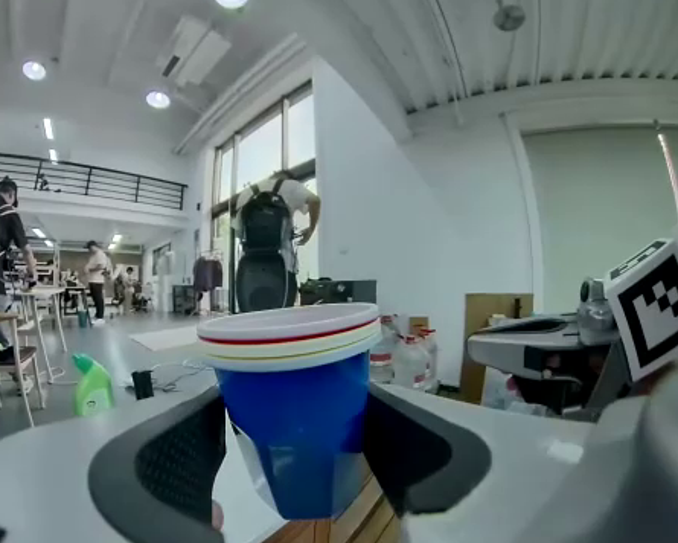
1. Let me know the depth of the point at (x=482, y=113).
75.0 inches
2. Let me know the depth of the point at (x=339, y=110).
110.1 inches
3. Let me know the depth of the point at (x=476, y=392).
76.6 inches
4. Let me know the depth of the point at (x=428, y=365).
67.7 inches
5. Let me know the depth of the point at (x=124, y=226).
168.1 inches
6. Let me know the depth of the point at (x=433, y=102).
82.3 inches
